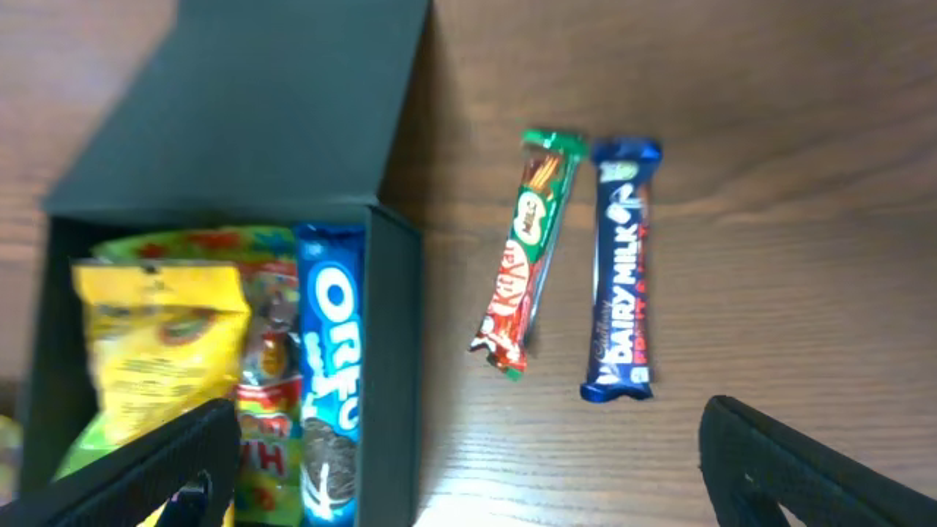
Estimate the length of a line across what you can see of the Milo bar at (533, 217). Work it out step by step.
True size ≈ 13.8 cm
Edge pixels: (492, 365), (557, 132)
Size in the image = √((557 - 492)² + (365 - 132)²) = 242 px
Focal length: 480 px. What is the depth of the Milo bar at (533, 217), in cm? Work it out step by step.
Depth = focal length × true size / size in the image = 480 × 13.8 / 242 = 27.4 cm
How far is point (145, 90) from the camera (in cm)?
30.7
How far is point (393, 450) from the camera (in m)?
0.250
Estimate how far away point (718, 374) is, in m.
0.259
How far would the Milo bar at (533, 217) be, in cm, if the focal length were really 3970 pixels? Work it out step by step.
Depth = focal length × true size / size in the image = 3970 × 13.8 / 242 = 226.4 cm
